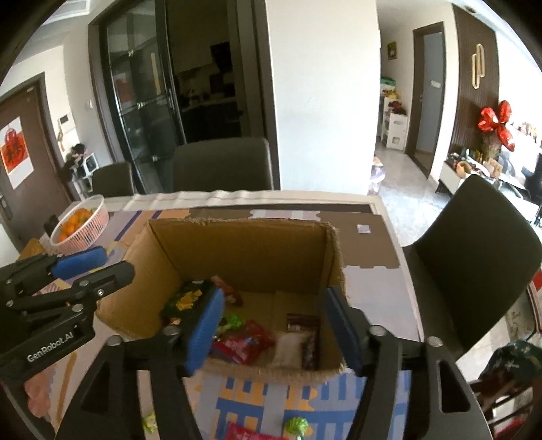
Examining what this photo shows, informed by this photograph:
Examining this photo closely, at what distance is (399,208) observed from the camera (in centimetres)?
163.8

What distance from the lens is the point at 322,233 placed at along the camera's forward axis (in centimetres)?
21.3

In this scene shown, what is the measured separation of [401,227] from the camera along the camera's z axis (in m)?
1.455

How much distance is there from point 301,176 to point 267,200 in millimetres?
856

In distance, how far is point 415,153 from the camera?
2.590 meters

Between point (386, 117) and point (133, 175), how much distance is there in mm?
3527

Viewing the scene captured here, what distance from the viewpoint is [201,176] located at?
0.665 meters

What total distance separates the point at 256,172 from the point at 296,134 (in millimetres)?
650

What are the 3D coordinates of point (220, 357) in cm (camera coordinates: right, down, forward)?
(-7.0, 16.1, 22.9)

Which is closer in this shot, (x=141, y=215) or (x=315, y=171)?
(x=141, y=215)

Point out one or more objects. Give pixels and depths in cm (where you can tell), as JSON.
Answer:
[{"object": "open cardboard box", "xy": [244, 247], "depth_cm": 24.4}, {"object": "red packet", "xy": [242, 433]}, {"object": "green chip bag", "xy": [185, 300], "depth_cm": 26.5}]

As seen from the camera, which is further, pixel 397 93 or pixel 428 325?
pixel 397 93

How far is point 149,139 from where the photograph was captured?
140.8cm

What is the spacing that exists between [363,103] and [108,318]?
1294mm

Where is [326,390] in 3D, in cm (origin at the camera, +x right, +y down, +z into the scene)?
(6.5, 19.8, 20.2)

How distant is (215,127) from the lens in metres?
2.932

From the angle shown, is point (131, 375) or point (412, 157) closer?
point (131, 375)

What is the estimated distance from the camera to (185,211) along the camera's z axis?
1.704 feet
